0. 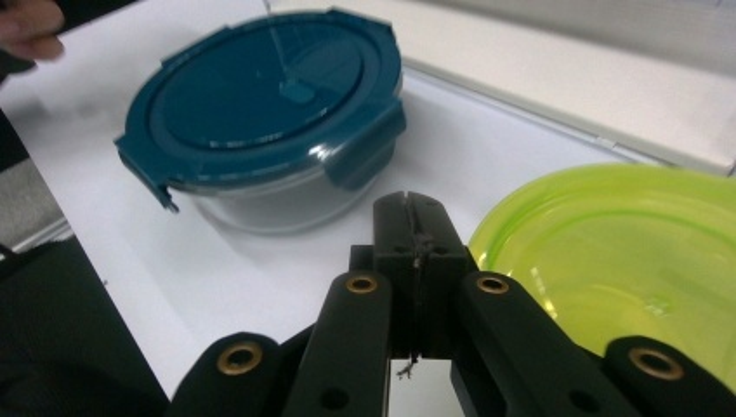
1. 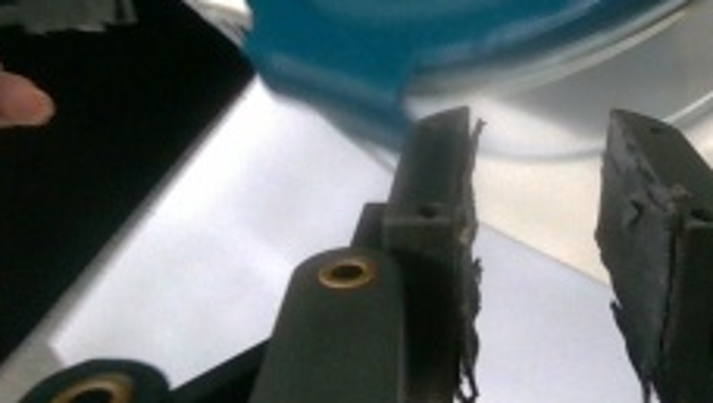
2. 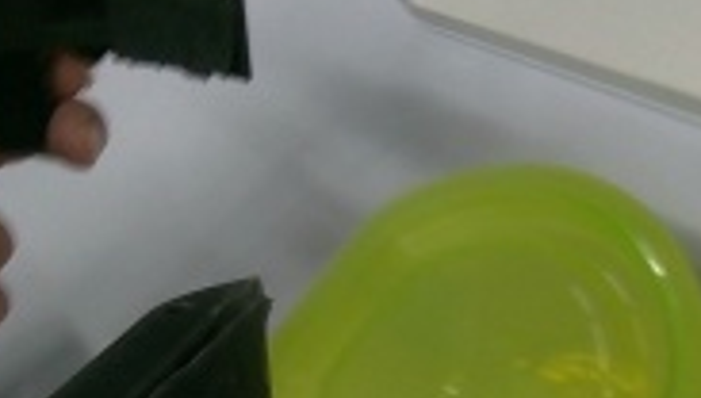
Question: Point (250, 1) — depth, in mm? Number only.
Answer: 472

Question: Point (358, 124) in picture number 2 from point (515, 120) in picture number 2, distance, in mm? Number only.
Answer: 76

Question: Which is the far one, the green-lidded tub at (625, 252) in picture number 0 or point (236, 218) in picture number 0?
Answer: point (236, 218) in picture number 0

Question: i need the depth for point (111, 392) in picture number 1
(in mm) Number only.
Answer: 67

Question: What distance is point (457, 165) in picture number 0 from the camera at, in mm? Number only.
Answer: 230

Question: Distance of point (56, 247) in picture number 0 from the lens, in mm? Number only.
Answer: 247

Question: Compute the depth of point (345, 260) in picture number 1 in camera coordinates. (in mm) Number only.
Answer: 77

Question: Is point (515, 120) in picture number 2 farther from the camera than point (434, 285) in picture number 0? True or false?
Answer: true

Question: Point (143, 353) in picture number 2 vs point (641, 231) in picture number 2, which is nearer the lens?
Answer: point (143, 353) in picture number 2

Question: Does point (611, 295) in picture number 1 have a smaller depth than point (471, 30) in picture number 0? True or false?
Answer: false

